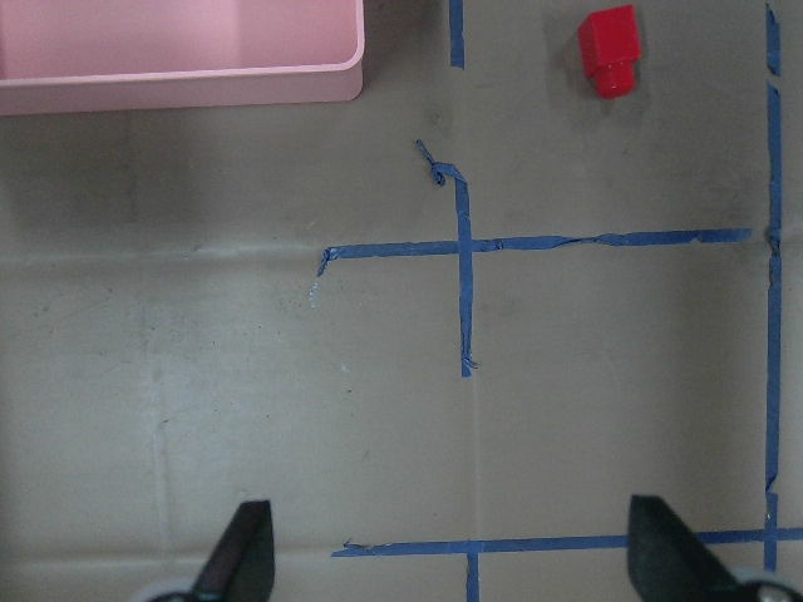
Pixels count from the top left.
Report the red block at 609,31's offset above or below the gripper's aim line in the tool frame.
A: 21.7 cm up B: 21.7 cm down
Answer: A
What side-to-side motion aligns the claw with the red block at 609,31?
A: 13.0 cm right B: 13.0 cm left
Answer: A
Measured only along the gripper's pointing direction, how far away from the fingertips is the red block at 609,31?
A: 18.2 cm B: 27.1 cm
Answer: B
